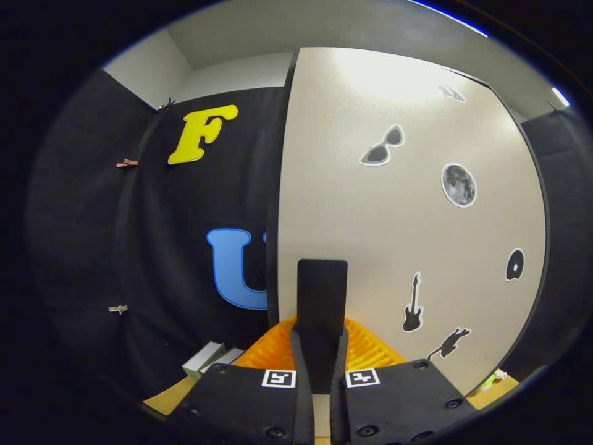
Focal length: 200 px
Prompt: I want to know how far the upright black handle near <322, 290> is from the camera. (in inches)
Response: I'd say 5 inches.

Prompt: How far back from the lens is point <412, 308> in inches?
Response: Its depth is about 5 inches.

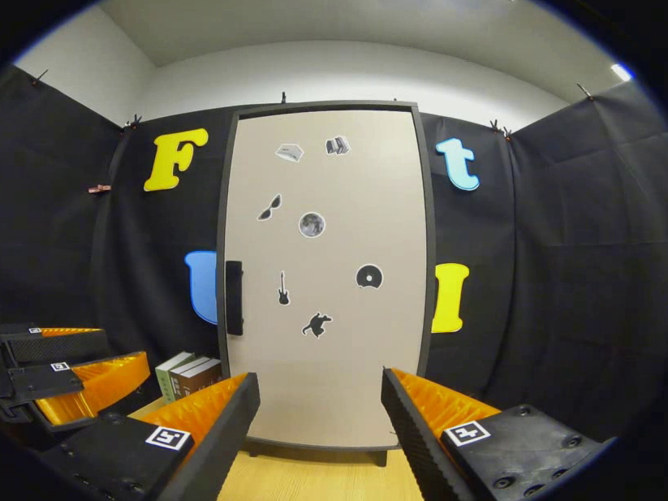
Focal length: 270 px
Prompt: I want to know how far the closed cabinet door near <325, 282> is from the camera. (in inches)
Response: I'd say 17 inches.

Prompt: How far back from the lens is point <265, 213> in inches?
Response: Its depth is about 18 inches.

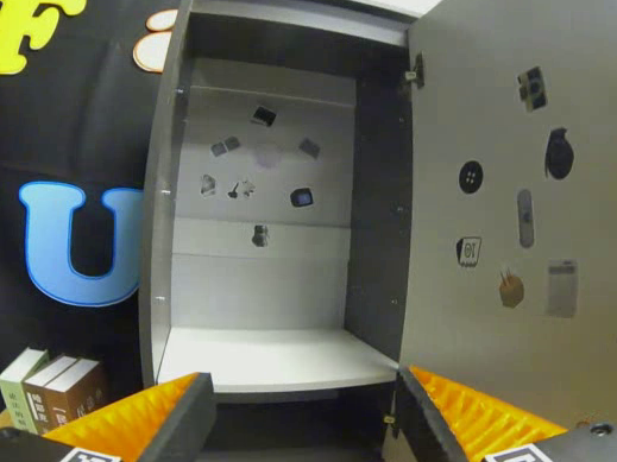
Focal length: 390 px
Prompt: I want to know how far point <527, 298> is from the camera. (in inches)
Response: I'd say 12 inches.

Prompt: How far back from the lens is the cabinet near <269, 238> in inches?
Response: Its depth is about 31 inches.

